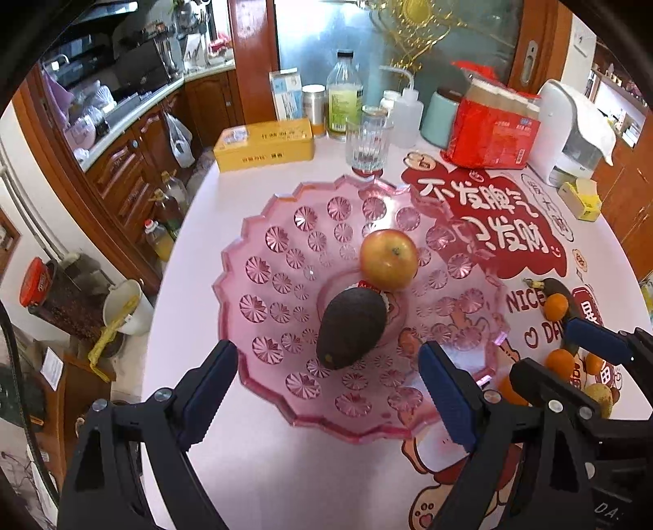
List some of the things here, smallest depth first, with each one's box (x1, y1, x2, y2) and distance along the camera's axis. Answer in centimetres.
dark avocado: [316, 287, 386, 369], 20.1 cm
red yellow apple: [360, 229, 419, 292], 23.9 cm
pink glass bowl: [213, 176, 508, 443], 25.9 cm
red plastic package: [446, 80, 540, 169], 34.5 cm
clear drinking glass: [345, 118, 393, 173], 36.7 cm
white squeeze bottle: [326, 50, 363, 141], 37.6 cm
yellow box: [214, 118, 315, 172], 38.9 cm
white squeeze bottle: [380, 66, 424, 148], 40.1 cm
silver can: [302, 84, 326, 137], 40.4 cm
teal canister: [421, 88, 462, 148], 43.9 cm

